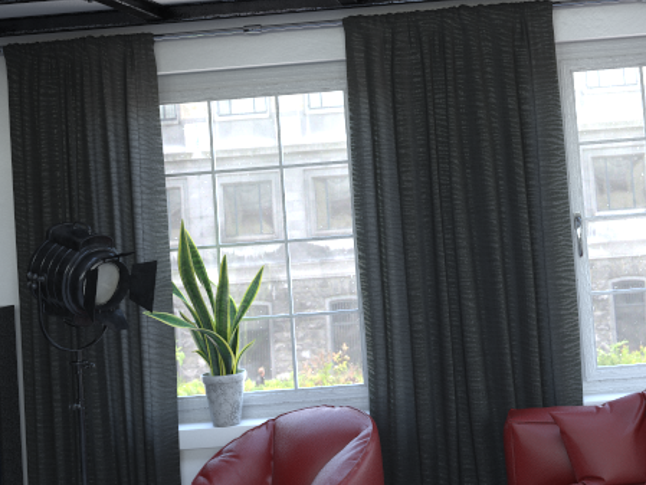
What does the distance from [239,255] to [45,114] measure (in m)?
1.08

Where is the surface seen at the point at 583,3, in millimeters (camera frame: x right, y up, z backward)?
(1146, 1048, -5492)

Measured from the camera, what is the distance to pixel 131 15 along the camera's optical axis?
559cm

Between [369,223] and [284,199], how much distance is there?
48 centimetres

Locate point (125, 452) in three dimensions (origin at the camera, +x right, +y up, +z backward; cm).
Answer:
(-85, -90, -589)

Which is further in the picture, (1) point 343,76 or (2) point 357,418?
(1) point 343,76

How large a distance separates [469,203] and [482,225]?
0.11 m

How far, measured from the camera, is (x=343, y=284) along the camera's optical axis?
235 inches

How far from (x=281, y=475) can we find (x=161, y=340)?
0.87 m

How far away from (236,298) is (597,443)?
72.4 inches

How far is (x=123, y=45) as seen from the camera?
5809 millimetres

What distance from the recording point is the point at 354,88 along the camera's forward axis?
5672mm

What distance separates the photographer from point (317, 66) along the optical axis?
19.4 ft

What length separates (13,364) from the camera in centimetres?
589

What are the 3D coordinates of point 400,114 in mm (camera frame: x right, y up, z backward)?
(339, 561, -5607)

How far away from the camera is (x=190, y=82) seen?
6.00 metres

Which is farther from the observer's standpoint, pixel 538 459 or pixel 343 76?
pixel 343 76

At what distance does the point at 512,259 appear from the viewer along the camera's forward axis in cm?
559

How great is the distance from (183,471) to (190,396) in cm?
33

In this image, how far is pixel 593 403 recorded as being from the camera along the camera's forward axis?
5.63 meters

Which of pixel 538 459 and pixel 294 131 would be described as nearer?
pixel 538 459
